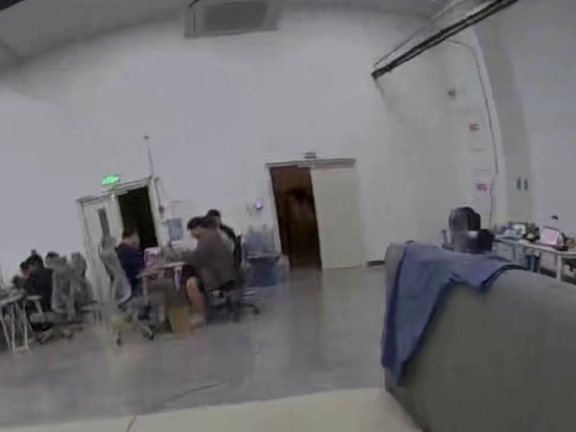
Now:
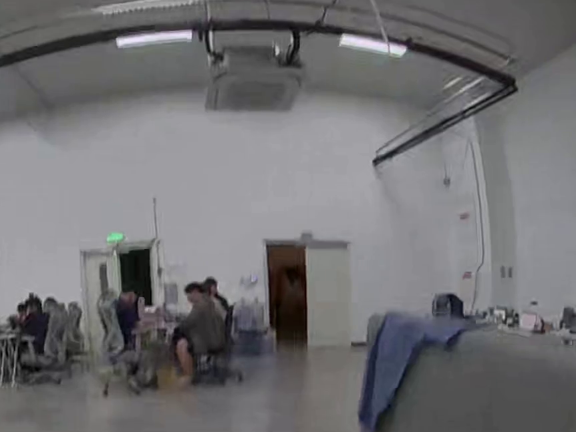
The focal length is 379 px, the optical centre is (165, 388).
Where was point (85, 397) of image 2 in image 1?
[99, 349]
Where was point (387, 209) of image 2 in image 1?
[392, 123]
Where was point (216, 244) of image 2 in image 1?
[217, 172]
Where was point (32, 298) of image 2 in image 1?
[33, 256]
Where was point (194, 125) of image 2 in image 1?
[176, 56]
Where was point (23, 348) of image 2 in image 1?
[30, 308]
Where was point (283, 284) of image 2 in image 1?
[291, 207]
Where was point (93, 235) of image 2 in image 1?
[87, 182]
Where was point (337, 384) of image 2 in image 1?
[356, 309]
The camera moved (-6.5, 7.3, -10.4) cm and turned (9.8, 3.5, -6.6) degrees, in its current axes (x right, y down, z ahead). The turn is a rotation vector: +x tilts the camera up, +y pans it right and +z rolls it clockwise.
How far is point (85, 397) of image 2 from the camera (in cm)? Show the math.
Same point in image 1: (99, 349)
Lens distortion: small
Without the rotation = (99, 349) rotated by (-9.8, -3.5, 6.6) degrees = (76, 405)
Shift in x = 76 - 85 = -9 px, too small to triangulate
Depth by eye ≈ 433.1 cm
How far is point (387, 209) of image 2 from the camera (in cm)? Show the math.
Same point in image 1: (392, 123)
Lens distortion: too large to triangulate
Depth by eye ≈ 619.7 cm
